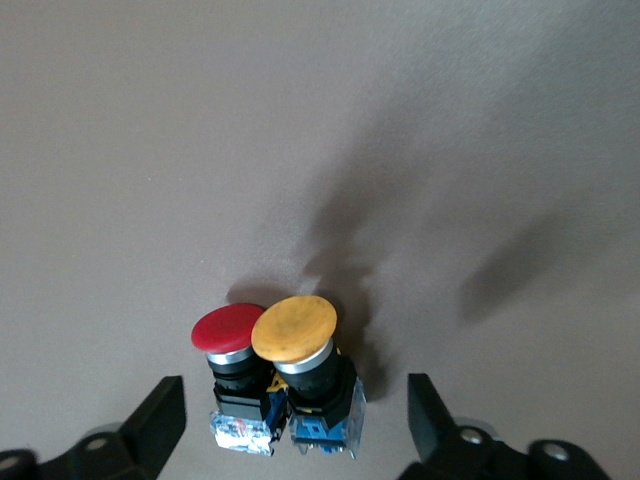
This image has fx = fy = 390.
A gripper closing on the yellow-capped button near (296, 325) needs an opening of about 1.5 inches.
